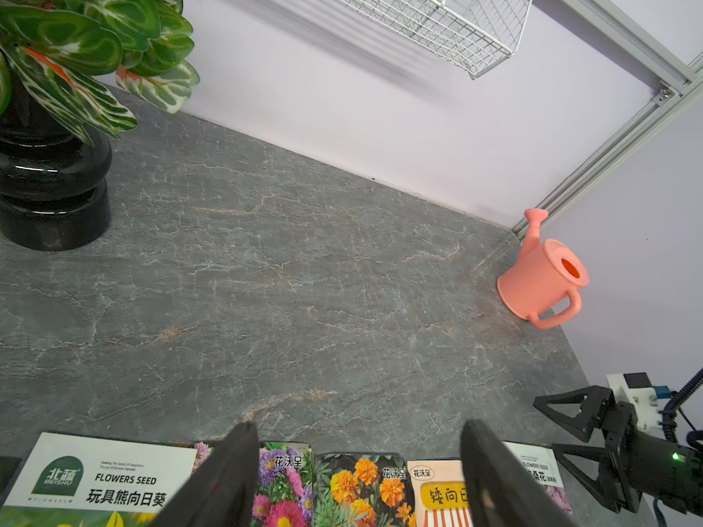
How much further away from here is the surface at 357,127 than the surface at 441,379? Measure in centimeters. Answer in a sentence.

That's about 14.6cm.

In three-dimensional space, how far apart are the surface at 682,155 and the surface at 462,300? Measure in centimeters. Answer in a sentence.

That's roughly 47.4cm.

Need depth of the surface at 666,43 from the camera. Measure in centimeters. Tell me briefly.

54.2cm or so.

